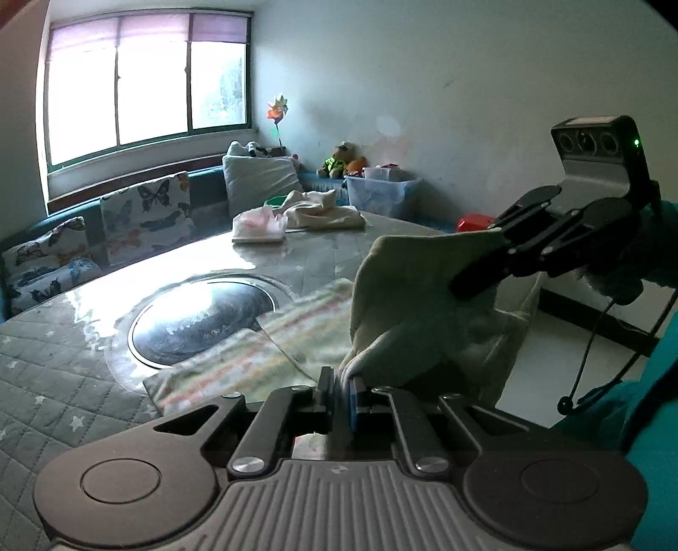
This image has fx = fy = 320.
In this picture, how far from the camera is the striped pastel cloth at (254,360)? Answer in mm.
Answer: The striped pastel cloth at (254,360) sits about 335mm away.
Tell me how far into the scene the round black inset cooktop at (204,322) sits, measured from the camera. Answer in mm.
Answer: Maybe 427mm.
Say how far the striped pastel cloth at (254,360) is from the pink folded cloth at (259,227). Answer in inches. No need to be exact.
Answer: roughly 17in
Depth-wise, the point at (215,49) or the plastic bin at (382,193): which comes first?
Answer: The nearer one is the plastic bin at (382,193).
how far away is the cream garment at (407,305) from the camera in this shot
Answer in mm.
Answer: That's 185mm.
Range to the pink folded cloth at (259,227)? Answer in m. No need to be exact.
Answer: Roughly 0.69m.
